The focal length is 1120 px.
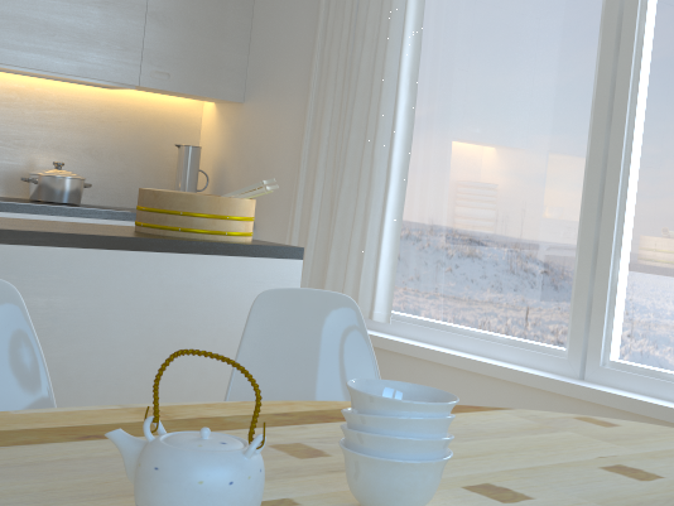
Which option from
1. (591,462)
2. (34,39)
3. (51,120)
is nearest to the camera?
(591,462)

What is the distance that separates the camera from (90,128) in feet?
18.8

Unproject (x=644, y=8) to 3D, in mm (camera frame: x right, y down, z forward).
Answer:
(1111, -886, 3947)

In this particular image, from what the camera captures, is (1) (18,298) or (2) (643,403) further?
(2) (643,403)

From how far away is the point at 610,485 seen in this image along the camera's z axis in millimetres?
1723

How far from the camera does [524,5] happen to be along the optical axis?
4429mm

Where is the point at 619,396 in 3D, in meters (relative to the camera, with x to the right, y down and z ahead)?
(0.97, 0.50, 3.81)

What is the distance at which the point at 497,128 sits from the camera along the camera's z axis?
4.51 metres

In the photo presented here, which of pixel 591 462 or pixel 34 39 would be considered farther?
pixel 34 39

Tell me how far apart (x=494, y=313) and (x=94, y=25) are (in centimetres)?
232

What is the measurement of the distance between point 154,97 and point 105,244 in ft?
9.35

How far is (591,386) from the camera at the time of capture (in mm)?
3935

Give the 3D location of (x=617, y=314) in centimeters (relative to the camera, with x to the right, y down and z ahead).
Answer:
(102, 23, 400)

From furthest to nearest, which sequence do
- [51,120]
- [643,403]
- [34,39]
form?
[51,120] → [34,39] → [643,403]

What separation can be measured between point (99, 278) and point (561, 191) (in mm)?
1871

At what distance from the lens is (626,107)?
397 centimetres

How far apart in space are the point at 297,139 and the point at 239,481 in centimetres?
424

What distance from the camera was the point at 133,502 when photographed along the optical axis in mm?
1417

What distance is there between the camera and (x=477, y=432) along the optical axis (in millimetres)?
2040

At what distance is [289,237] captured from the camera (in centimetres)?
530

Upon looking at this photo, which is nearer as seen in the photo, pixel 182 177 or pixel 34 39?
pixel 34 39

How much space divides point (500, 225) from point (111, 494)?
320cm

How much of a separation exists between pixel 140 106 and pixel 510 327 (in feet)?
8.15
